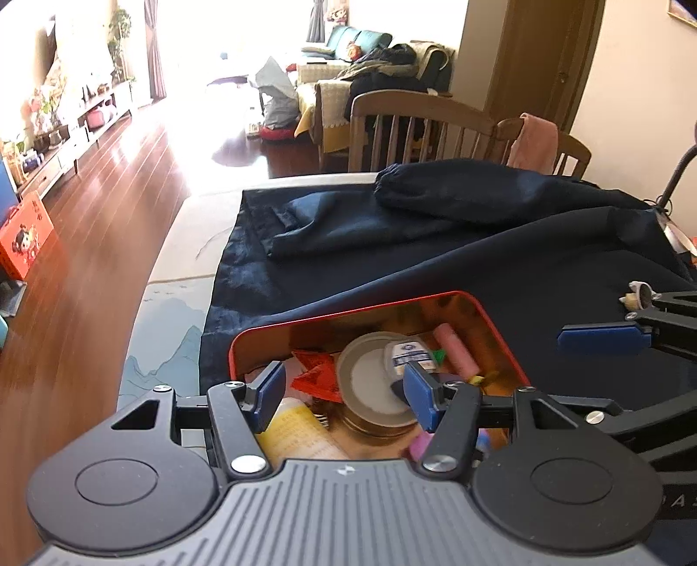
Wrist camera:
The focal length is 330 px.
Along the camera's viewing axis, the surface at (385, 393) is 21.7 cm out.
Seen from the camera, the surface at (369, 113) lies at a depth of 82.4 cm.
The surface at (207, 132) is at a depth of 246.9 cm.
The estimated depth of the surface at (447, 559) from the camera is 3.3 cm.
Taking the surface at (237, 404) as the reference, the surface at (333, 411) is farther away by 12.3 cm.
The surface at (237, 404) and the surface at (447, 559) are 7.6 cm apart.
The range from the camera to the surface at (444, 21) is 152.4 cm.
